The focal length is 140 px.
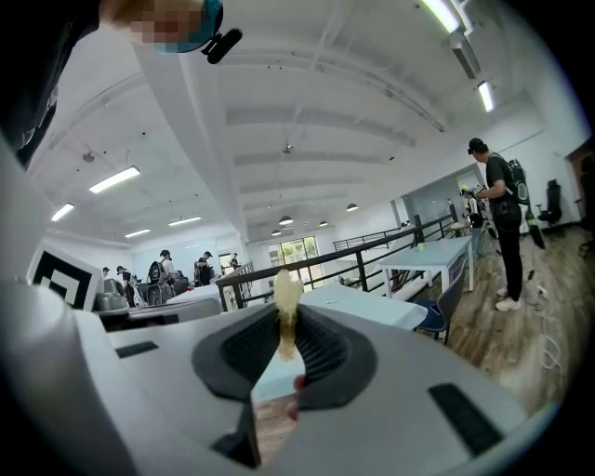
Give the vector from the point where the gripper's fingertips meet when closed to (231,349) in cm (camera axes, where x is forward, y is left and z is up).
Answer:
(-5.1, 2.3, -0.3)

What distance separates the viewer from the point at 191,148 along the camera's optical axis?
0.93 m

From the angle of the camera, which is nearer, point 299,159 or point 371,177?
point 299,159

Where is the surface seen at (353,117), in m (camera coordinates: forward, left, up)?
(2.366, -1.363, 2.610)

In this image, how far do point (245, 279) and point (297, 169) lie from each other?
3.87m

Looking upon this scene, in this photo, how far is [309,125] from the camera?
2.32 meters

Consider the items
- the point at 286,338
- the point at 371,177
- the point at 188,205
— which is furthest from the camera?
the point at 371,177

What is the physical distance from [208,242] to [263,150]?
3794 millimetres

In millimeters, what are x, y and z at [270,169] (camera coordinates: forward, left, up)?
(3788, 618, 1935)

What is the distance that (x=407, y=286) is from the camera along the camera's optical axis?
1.81m

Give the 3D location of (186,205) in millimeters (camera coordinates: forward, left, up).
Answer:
(4176, 3678, 1077)

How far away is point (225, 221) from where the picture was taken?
5.09m

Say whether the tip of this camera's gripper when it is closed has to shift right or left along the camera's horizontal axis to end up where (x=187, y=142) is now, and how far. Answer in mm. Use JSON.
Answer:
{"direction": "left", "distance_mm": 840}

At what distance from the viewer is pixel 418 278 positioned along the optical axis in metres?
1.91

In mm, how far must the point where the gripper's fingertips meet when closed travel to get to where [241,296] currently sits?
1244

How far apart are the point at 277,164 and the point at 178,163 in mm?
2495

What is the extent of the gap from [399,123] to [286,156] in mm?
3145

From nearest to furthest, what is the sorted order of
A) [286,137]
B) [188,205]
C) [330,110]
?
1. [330,110]
2. [286,137]
3. [188,205]

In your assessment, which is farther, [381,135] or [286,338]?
[381,135]

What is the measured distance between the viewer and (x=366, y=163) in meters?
4.19

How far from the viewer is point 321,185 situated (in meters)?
5.04

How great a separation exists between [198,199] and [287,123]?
373.7 cm

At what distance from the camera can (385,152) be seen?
3776 mm

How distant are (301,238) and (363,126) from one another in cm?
489.8

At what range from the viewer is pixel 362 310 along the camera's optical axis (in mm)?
606

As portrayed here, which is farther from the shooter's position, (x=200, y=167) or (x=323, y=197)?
(x=323, y=197)

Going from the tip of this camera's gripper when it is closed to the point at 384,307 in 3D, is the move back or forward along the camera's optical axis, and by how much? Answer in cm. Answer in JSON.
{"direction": "forward", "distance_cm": 46.4}
